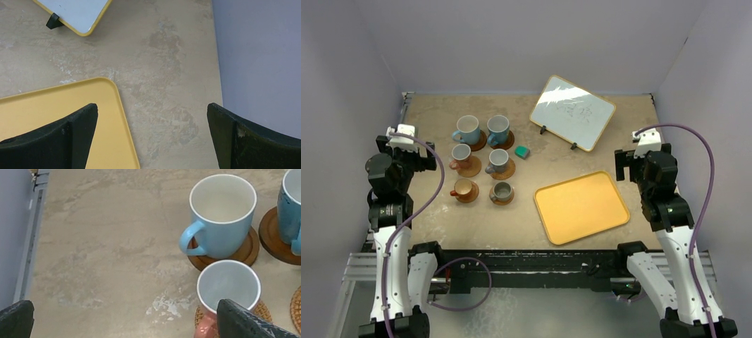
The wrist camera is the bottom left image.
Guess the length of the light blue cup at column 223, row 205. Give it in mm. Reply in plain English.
The length of the light blue cup at column 223, row 205 is about 115 millimetres.
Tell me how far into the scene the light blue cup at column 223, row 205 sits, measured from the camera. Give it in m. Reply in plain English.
The distance from the camera to the light blue cup at column 223, row 205 is 0.437 metres.
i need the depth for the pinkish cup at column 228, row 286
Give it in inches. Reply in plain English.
The estimated depth of the pinkish cup at column 228, row 286 from the camera is 15.3 inches.
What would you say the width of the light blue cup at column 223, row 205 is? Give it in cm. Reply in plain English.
Width-wise, the light blue cup at column 223, row 205 comes in at 7.9 centimetres.
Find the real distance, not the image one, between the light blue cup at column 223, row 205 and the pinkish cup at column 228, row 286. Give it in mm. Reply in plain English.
In the real scene, the light blue cup at column 223, row 205 and the pinkish cup at column 228, row 286 are separated by 121 millimetres, point to point.
